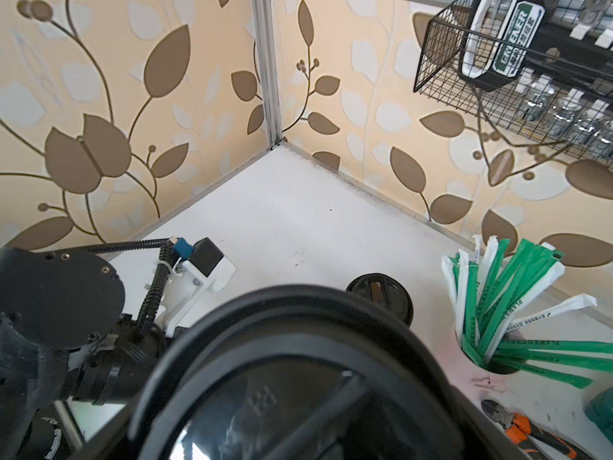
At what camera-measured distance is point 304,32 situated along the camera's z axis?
703 millimetres

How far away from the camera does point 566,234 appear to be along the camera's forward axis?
1.831ft

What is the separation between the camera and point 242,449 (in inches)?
2.53

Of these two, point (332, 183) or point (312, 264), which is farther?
point (332, 183)

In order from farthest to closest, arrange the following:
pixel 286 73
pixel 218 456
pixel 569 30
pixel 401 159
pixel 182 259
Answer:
pixel 286 73 > pixel 401 159 > pixel 569 30 > pixel 182 259 > pixel 218 456

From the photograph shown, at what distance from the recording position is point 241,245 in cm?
68.6

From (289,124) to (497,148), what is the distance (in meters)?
0.54

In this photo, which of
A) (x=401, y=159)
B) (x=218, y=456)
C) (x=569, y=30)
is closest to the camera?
(x=218, y=456)

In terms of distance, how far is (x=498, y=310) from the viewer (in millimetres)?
426

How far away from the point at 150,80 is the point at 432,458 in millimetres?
743

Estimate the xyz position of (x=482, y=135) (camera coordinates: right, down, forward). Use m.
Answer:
(0.313, -0.157, 0.564)

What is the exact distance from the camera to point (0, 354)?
161mm

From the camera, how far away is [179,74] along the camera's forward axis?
26.33 inches

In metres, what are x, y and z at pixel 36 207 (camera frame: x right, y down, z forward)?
(-0.526, -0.042, 0.579)

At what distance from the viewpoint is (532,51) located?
1.162 ft

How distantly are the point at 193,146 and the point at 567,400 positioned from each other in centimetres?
86.8

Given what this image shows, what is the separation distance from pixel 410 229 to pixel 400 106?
9.80 inches

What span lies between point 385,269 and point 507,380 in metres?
0.26

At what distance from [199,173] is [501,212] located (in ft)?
2.34

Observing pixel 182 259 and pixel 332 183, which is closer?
pixel 182 259

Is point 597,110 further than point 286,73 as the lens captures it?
No

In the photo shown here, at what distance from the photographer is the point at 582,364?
1.170 ft

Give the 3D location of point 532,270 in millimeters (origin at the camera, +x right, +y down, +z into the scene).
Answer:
(287, 49, 404)
